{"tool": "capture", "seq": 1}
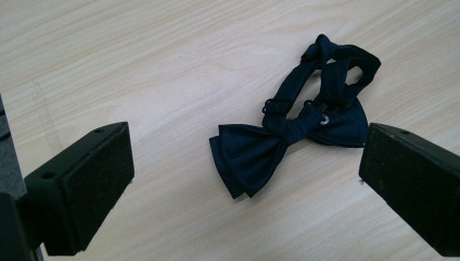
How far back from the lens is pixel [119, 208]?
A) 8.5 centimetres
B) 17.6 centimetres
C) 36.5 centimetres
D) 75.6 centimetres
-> B) 17.6 centimetres
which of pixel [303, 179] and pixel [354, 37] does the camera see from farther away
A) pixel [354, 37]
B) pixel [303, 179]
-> A) pixel [354, 37]
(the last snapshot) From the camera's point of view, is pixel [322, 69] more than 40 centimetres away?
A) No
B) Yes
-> A) No
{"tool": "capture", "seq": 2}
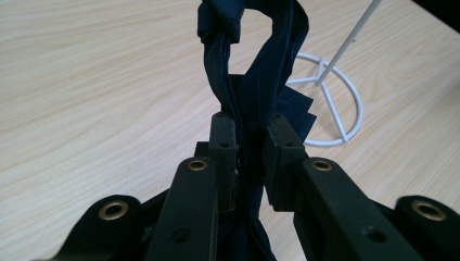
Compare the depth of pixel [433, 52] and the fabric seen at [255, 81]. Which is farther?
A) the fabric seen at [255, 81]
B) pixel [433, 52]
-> B) pixel [433, 52]
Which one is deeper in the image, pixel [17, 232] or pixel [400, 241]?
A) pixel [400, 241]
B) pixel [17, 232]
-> B) pixel [17, 232]
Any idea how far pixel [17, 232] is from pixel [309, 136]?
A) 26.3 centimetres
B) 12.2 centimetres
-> A) 26.3 centimetres
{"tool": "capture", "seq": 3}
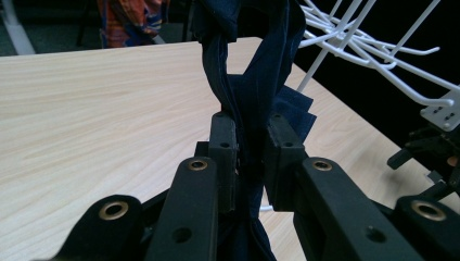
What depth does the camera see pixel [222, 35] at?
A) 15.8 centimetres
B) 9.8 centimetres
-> B) 9.8 centimetres
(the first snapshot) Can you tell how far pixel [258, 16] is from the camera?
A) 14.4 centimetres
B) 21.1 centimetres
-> B) 21.1 centimetres
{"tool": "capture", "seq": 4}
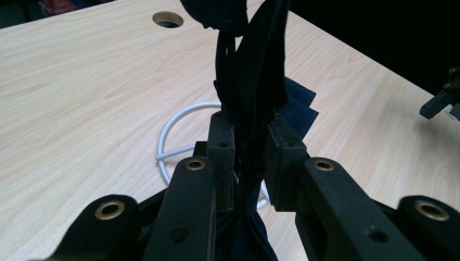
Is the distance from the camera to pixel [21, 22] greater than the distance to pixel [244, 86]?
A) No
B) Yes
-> B) Yes
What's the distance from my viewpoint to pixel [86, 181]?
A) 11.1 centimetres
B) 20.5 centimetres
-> B) 20.5 centimetres
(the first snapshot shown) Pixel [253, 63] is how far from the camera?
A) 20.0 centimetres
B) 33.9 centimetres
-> A) 20.0 centimetres
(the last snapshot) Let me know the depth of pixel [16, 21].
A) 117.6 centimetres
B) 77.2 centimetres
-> A) 117.6 centimetres
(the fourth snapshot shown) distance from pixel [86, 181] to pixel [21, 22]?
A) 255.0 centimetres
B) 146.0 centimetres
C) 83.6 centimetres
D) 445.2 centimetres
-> B) 146.0 centimetres
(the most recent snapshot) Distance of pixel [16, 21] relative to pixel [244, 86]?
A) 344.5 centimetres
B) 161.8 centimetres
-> B) 161.8 centimetres
